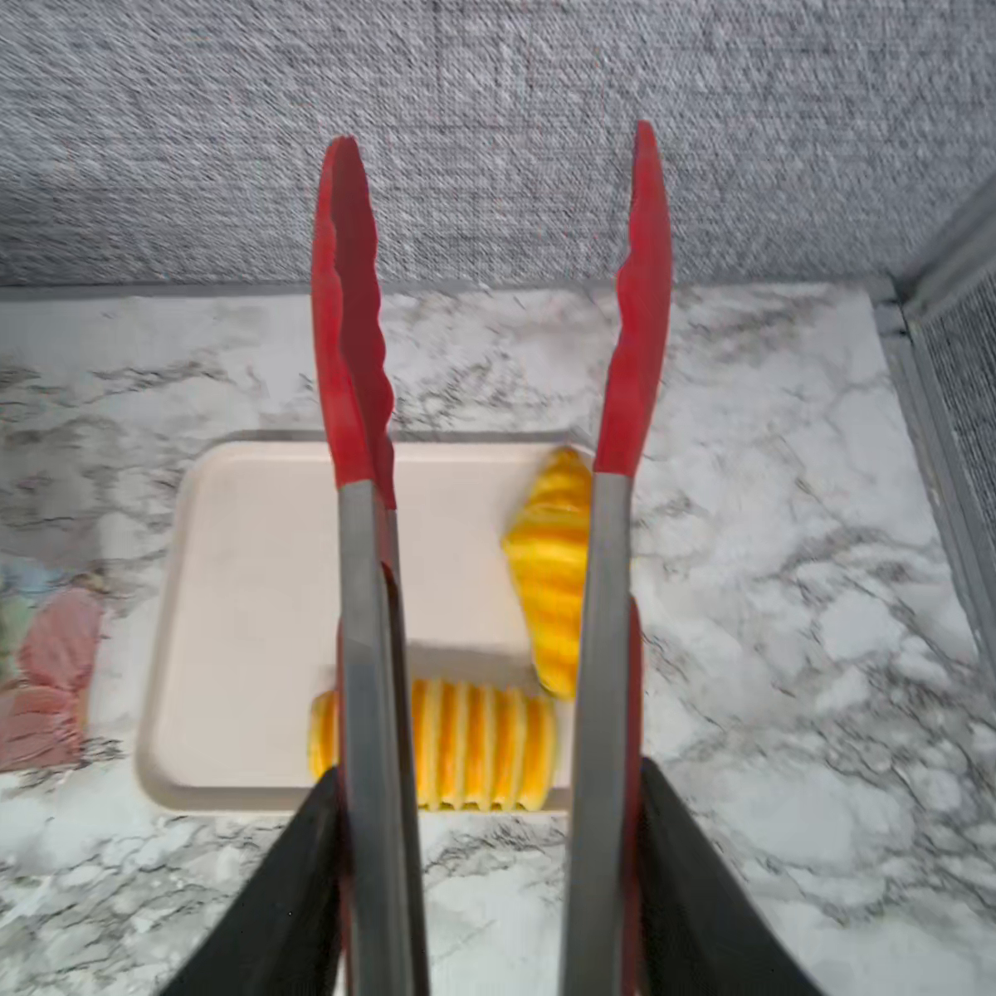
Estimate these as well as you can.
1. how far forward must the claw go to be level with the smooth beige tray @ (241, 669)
Approx. 21.1 centimetres.
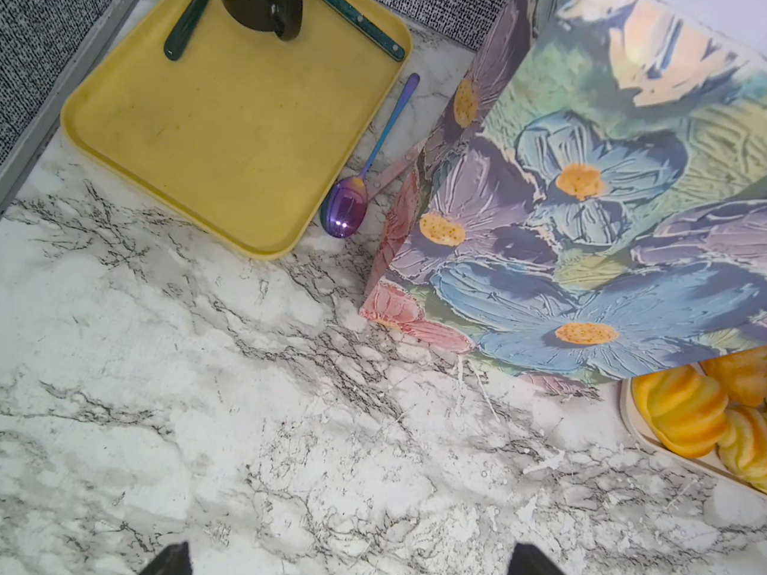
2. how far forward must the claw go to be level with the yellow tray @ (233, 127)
Approx. 35.0 centimetres.
